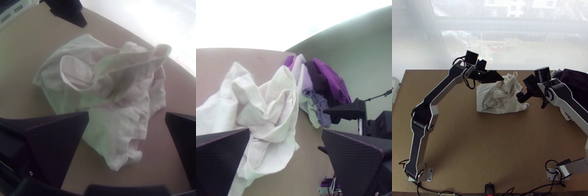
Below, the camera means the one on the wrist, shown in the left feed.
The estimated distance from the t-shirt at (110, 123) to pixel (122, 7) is 52.7 cm.
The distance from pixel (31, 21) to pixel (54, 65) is 42.5 cm.
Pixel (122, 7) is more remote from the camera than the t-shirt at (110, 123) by 26.2 cm.
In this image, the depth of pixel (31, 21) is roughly 45.4 cm.
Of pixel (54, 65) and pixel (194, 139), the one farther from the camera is pixel (54, 65).
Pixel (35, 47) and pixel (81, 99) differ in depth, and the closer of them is pixel (81, 99).
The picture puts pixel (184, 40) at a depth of 34.6 cm.
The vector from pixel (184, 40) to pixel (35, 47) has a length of 55.1 cm.
